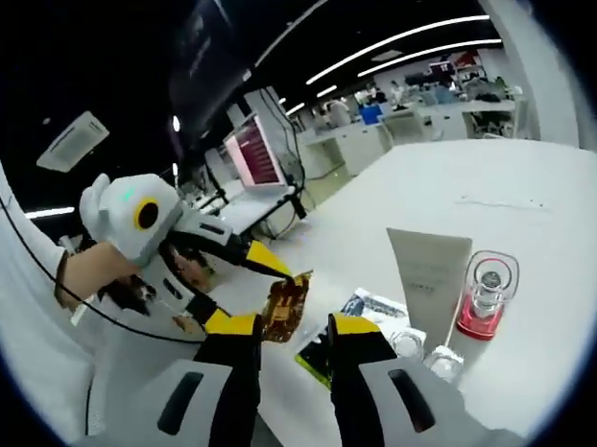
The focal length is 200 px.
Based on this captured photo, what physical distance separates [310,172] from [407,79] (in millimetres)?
3682

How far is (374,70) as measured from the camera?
4.105m

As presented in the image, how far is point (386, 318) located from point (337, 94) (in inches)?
226.21

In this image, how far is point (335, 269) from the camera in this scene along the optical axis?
0.412 meters

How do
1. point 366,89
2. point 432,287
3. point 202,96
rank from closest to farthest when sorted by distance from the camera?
point 432,287
point 202,96
point 366,89

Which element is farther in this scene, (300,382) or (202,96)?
(202,96)

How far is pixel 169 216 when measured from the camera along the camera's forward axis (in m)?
0.160

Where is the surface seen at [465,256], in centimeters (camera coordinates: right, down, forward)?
(9.8, 1.9, 8.8)

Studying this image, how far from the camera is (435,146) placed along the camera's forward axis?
0.762 meters

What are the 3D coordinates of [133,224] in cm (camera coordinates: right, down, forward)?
(-12.8, 0.1, 12.0)

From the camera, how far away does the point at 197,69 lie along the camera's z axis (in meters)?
0.418

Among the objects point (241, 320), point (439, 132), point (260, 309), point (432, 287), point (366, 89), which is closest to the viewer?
point (241, 320)

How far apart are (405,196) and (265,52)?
374.6 centimetres

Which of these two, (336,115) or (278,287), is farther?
(336,115)

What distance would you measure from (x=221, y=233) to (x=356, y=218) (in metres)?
0.430

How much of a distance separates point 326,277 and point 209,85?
1.904 feet

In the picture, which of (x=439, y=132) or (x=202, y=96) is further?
(x=439, y=132)

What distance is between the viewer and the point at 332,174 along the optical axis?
3.761 metres

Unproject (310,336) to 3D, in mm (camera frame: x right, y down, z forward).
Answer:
(20, 181, 291)

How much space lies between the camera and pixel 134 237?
0.125 meters

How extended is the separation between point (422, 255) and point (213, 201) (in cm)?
164.8

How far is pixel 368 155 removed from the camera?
2.567 metres

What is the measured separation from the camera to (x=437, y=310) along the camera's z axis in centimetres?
11.9
